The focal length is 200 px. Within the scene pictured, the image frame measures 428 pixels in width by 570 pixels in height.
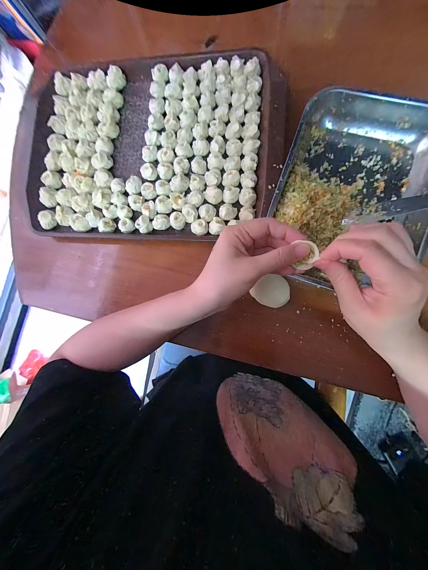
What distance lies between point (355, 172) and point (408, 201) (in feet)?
0.265

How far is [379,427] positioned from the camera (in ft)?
1.948

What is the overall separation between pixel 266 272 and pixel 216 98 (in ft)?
1.019

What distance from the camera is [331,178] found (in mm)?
291

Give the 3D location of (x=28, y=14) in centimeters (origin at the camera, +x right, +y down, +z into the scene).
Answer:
(-69.7, -101.9, 75.5)

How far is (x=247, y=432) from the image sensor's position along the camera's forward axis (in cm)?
22.6

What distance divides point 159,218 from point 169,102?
0.190m

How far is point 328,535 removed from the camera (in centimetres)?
16.2

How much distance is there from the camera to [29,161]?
13.55 inches

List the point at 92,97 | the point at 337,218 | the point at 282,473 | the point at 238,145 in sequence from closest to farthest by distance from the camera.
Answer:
the point at 282,473 → the point at 337,218 → the point at 238,145 → the point at 92,97

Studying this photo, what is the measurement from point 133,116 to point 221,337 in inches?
15.67

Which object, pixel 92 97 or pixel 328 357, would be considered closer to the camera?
pixel 328 357

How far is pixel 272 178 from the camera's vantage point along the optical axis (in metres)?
0.276

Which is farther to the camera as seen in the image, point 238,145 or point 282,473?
point 238,145

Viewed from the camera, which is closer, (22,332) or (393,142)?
(393,142)

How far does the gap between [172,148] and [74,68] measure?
24.8 cm

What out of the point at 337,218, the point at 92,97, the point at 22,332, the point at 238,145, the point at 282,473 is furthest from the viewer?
the point at 22,332

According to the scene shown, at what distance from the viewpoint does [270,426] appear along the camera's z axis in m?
0.241

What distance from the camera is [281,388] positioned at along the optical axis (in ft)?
1.132

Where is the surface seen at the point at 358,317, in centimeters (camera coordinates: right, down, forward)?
(14.0, 3.2, 19.5)

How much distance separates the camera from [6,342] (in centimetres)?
127.6

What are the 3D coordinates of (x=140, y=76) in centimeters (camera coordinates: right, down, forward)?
(-12.4, -35.1, 33.7)

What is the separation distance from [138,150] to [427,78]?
1.574 feet
